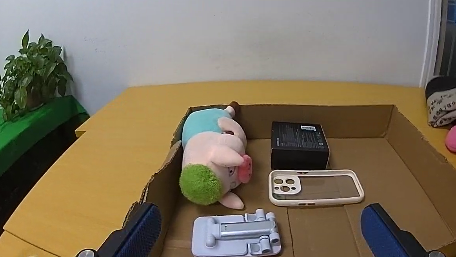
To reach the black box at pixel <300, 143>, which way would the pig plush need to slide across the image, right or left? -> Right.
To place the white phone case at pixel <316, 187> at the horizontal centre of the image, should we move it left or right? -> Left.
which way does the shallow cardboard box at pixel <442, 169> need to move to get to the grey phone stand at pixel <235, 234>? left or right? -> Left.
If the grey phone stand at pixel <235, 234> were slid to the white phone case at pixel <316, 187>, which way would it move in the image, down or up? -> Up.
